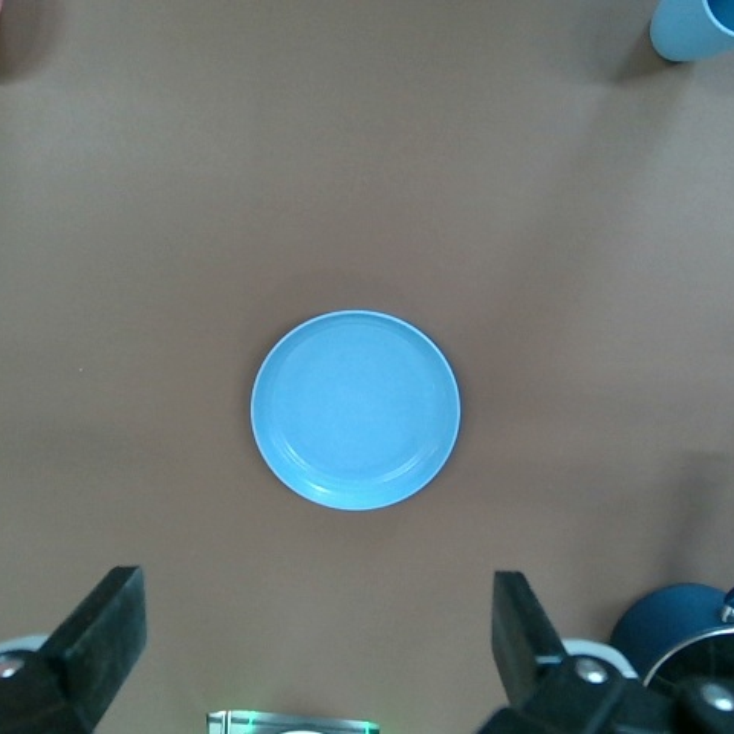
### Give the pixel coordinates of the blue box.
blue box not found

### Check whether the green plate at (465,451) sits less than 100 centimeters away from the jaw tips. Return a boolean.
not in the image

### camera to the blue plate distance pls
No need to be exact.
58 centimeters

